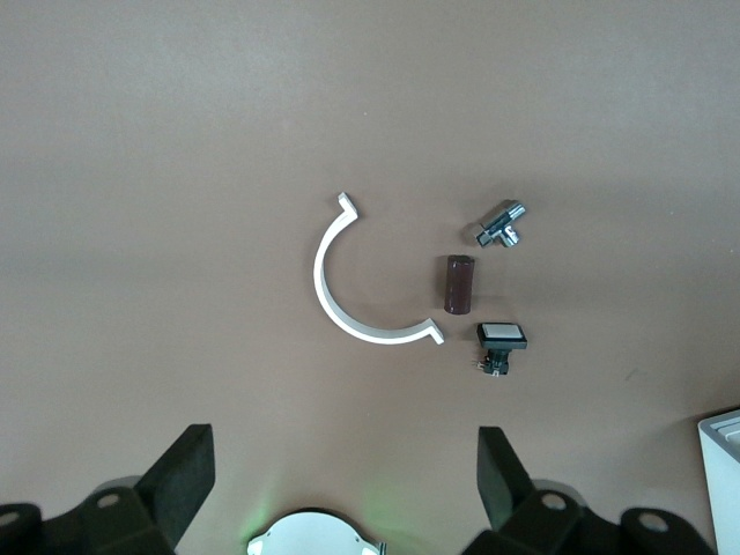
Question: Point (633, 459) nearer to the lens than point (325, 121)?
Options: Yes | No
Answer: No

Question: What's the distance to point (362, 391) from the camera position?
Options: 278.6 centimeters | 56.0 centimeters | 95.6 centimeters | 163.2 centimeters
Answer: 56.0 centimeters

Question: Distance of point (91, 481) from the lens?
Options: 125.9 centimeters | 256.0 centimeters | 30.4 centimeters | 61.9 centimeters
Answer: 61.9 centimeters

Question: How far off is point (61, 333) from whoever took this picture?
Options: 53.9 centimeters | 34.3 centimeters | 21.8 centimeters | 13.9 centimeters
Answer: 53.9 centimeters

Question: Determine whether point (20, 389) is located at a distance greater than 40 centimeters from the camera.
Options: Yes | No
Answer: Yes

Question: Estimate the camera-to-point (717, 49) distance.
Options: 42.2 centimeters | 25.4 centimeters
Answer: 42.2 centimeters

